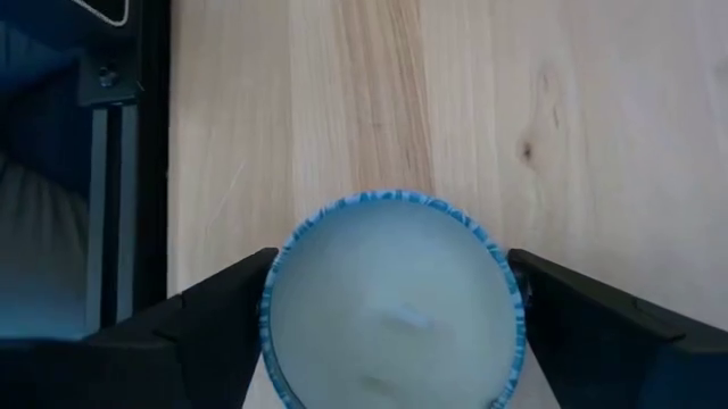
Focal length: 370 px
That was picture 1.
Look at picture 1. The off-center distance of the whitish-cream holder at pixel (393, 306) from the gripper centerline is 3 mm left.
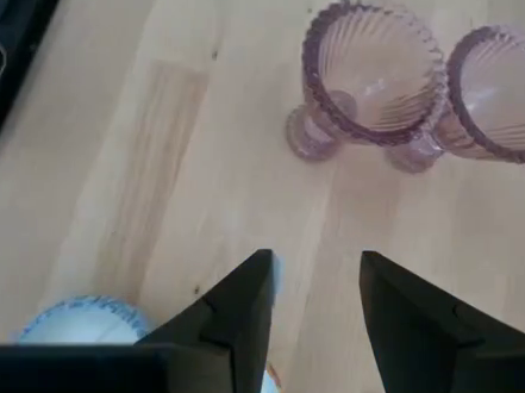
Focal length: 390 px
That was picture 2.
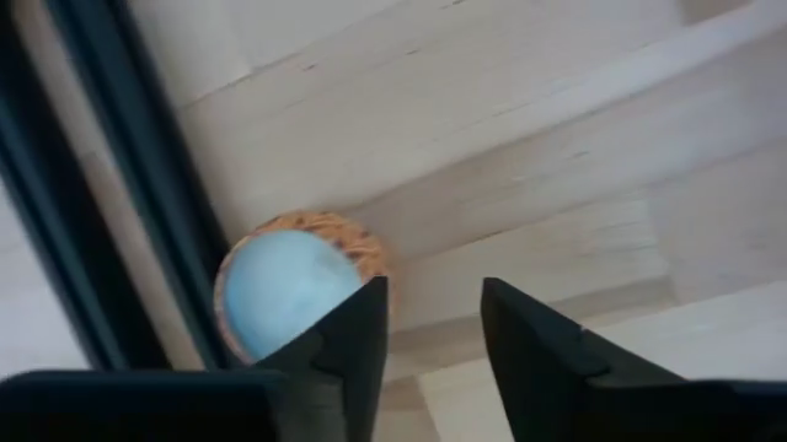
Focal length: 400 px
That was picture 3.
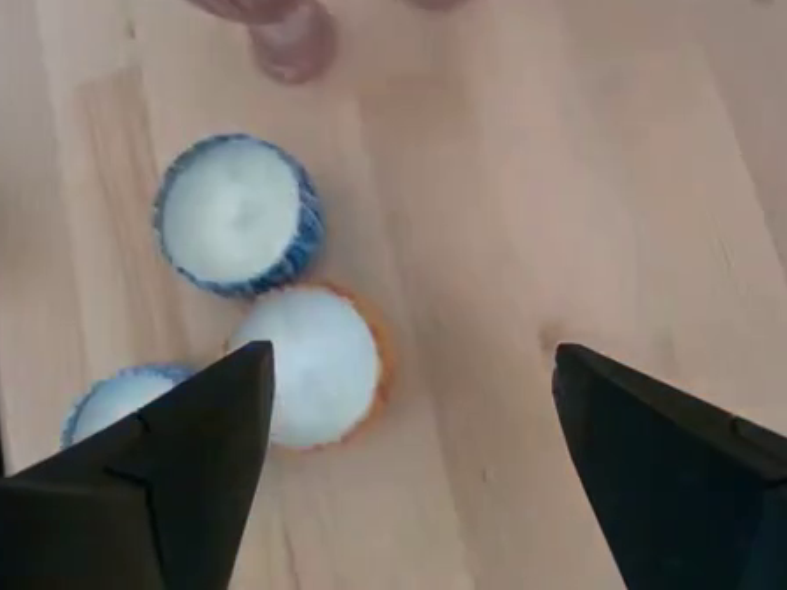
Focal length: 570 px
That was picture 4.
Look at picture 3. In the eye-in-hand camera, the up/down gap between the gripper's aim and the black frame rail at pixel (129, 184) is 15 mm up.
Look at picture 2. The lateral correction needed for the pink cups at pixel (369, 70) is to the right.
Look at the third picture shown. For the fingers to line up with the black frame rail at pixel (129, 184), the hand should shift 123 mm left.
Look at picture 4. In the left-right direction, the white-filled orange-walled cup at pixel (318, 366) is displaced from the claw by 28 mm left.
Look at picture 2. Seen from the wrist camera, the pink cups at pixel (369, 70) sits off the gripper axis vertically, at 50 mm up.
